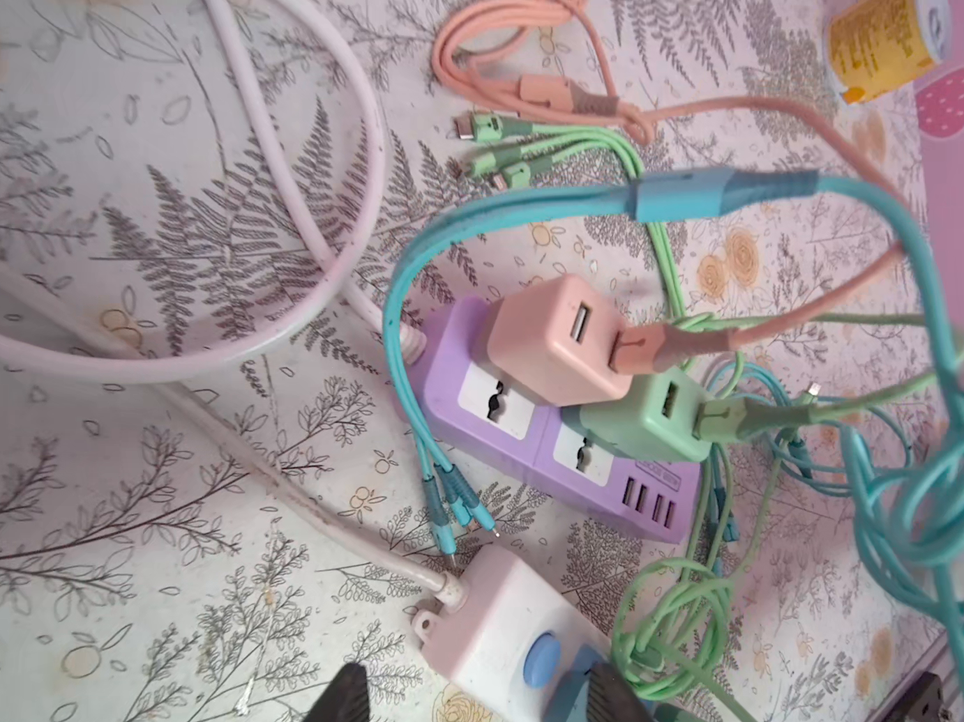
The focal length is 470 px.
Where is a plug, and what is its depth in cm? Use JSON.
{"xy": [549, 341], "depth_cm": 14.1}
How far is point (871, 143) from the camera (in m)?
0.447
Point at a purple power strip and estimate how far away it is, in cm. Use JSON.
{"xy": [637, 495], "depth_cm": 22.2}
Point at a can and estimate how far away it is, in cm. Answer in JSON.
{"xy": [888, 39], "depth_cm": 37.0}
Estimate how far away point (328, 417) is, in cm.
18.2
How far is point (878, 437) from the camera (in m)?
0.432
